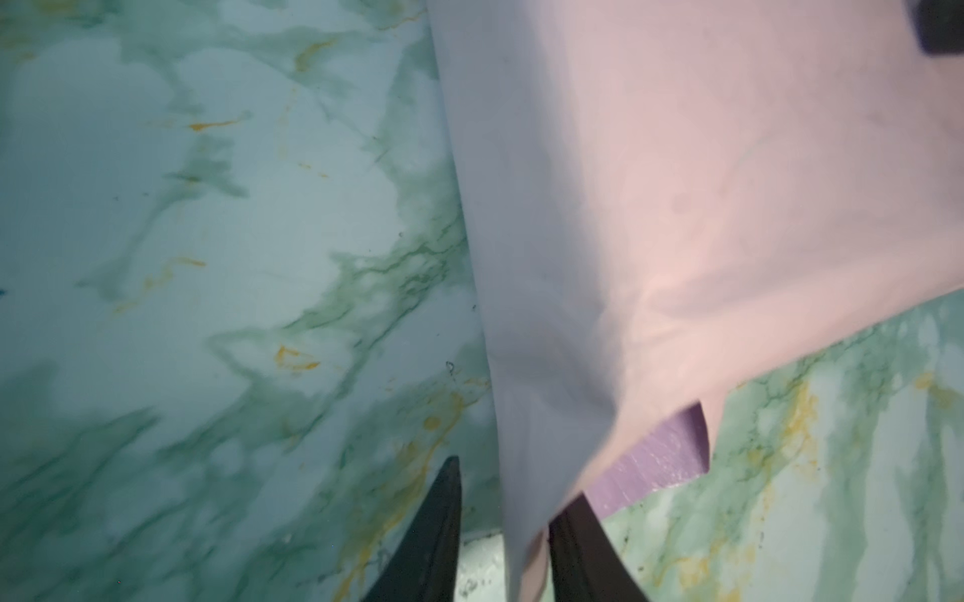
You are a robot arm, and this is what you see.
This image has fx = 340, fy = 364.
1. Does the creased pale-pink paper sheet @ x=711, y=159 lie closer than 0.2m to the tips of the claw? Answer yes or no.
yes
